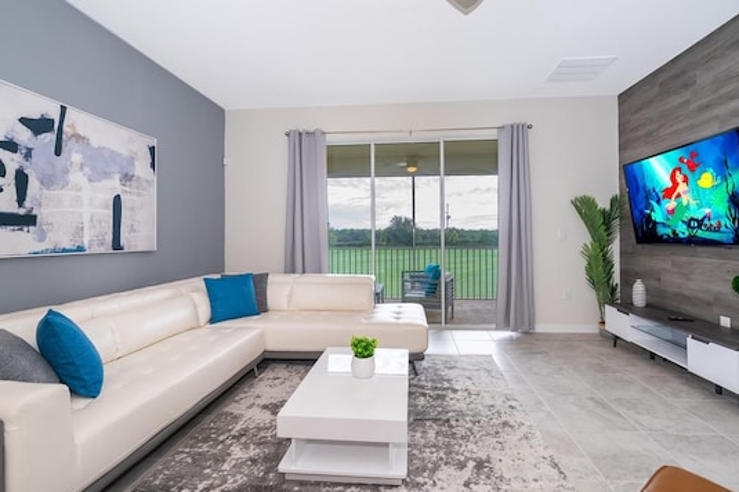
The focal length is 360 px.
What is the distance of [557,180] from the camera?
4382 millimetres

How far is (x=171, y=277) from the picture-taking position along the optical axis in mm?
3741

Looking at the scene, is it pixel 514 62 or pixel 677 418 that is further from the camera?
pixel 514 62

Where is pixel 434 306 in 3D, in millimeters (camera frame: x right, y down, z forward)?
(858, 776, 4728)

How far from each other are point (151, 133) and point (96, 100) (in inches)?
24.3

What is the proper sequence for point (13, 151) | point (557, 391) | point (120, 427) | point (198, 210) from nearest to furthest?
1. point (120, 427)
2. point (13, 151)
3. point (557, 391)
4. point (198, 210)

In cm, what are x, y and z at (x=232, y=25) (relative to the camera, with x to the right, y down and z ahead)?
(-109, -176, 277)

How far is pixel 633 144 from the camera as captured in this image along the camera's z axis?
13.1 feet

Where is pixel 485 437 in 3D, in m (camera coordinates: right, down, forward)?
(0.70, 1.14, 2.20)

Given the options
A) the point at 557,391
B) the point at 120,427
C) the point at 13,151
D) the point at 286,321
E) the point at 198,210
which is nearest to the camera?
the point at 120,427

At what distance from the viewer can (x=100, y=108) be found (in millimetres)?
2777

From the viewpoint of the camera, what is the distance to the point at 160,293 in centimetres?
296

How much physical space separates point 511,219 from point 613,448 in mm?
2740

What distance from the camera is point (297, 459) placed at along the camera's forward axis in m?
1.86

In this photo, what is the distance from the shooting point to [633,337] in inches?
137

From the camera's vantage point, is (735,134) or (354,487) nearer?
(354,487)

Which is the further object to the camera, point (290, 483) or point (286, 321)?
point (286, 321)

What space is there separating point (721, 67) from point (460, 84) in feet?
7.22

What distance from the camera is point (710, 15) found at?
2618mm

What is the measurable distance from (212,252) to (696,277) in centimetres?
512

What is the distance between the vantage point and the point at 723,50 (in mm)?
2741

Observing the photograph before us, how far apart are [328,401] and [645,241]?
3687 mm

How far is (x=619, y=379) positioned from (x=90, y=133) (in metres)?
4.68
